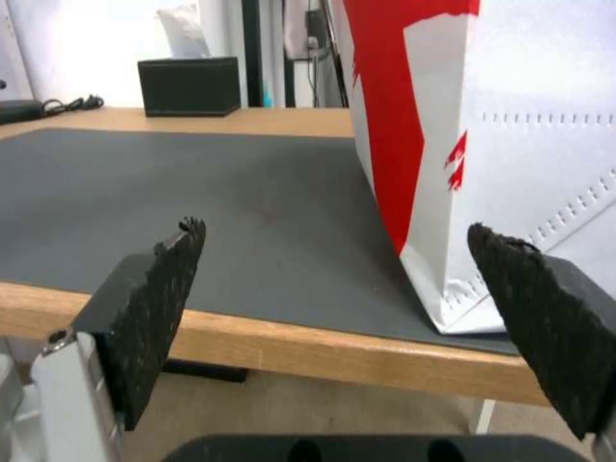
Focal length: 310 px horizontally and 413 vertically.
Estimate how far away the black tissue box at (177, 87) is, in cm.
72.3
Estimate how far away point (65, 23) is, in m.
0.823
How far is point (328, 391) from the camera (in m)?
1.089
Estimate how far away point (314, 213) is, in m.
0.333
